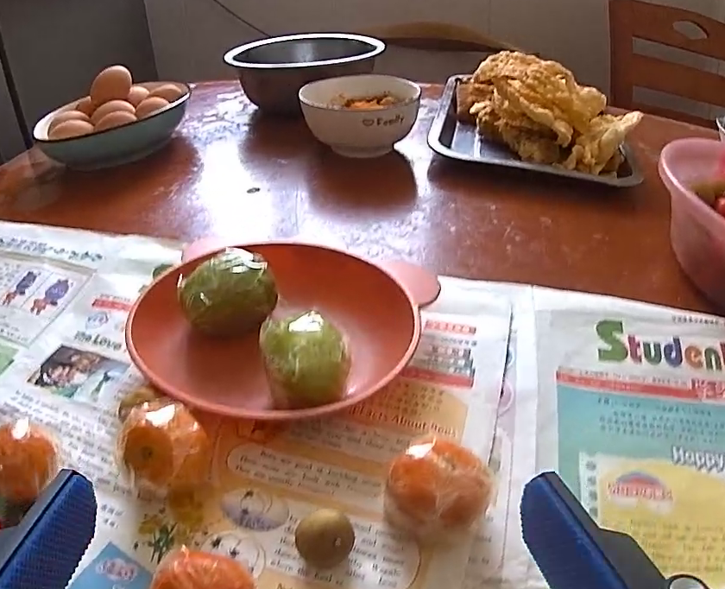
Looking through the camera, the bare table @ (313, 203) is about 42.2 centimeters away.
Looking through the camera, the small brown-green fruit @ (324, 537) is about 18.1 centimeters away.
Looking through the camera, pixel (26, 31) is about 76.2 centimeters away.
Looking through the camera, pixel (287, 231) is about 38.7 centimeters away.
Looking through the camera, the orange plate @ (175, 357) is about 27.4 centimeters away.
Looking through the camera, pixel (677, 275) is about 34.5 centimeters away.
